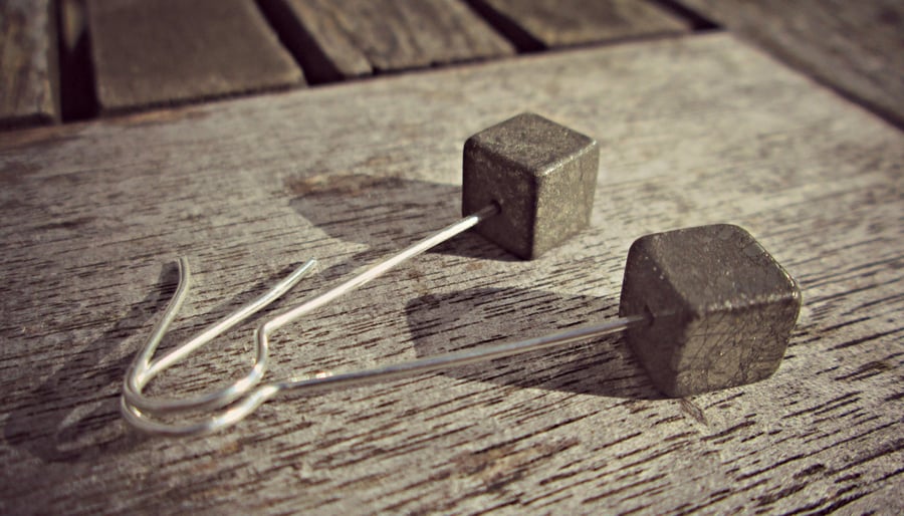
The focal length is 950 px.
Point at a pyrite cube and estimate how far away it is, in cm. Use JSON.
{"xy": [707, 308], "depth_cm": 4.8}
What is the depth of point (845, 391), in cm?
5.2
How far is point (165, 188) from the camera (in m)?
0.065
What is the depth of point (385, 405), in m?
0.050
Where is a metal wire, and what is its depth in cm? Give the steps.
Location: (249, 384)
Endpoints: (125, 384), (639, 320)
Size in pixels = sqrt((639 - 125)**2 + (384 - 320)**2) = 518 px
Physical size ~ 2.7 cm
Distance from the camera = focal length * physical size / size in pixels = 950 * 2.7 / 518 = 5.0 cm
